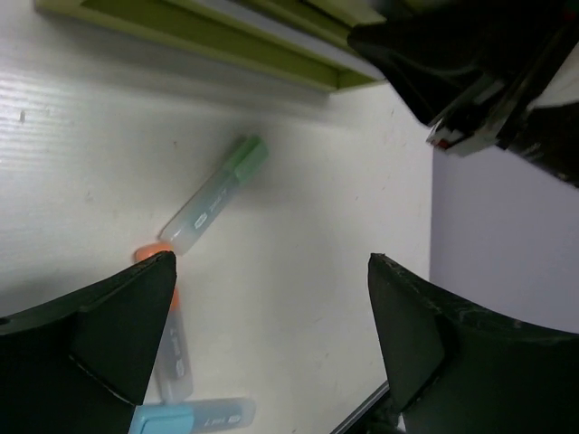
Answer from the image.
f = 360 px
- Compute the lateral displacement of the orange-capped highlighter at (174, 375) from the center of the fingertips.
(A) right: 7.2 centimetres
(B) left: 7.2 centimetres
- B
- Quick check: fingertips to the mint-green highlighter at (200, 212), along the approach axis, how far?
(A) 8.6 centimetres
(B) 25.2 centimetres
(C) 12.3 centimetres
(D) 17.6 centimetres
- A
- What side-to-side motion aligns the claw with the mint-green highlighter at (200, 212)?
(A) left: 5.5 centimetres
(B) right: 5.5 centimetres
- A
- Compute the depth of the orange-capped highlighter at (174, 375) in camera coordinates.
(A) 12.4 centimetres
(B) 25.2 centimetres
(C) 104.4 centimetres
(D) 51.3 centimetres
- B
